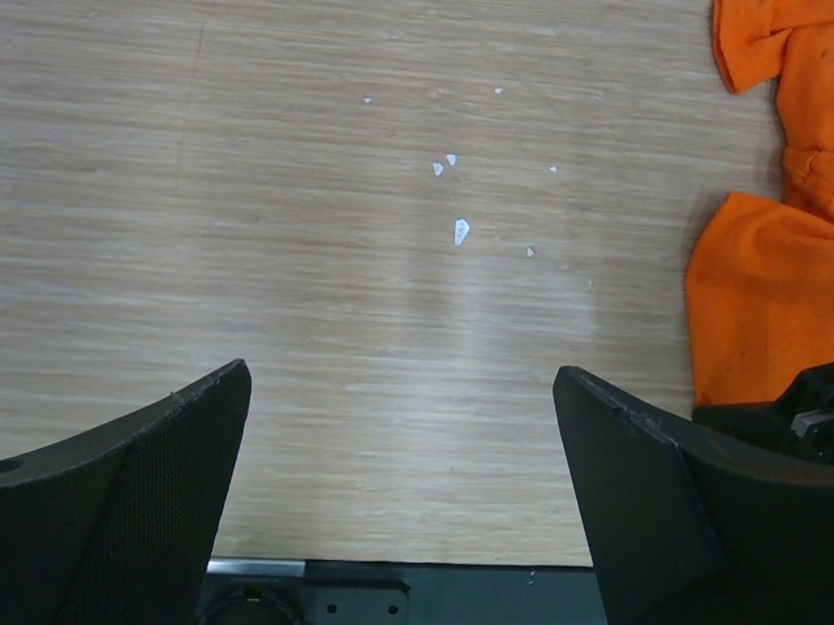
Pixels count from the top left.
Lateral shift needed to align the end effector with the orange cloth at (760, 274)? Right 22.6 cm.
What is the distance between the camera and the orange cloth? About 32.8 cm.
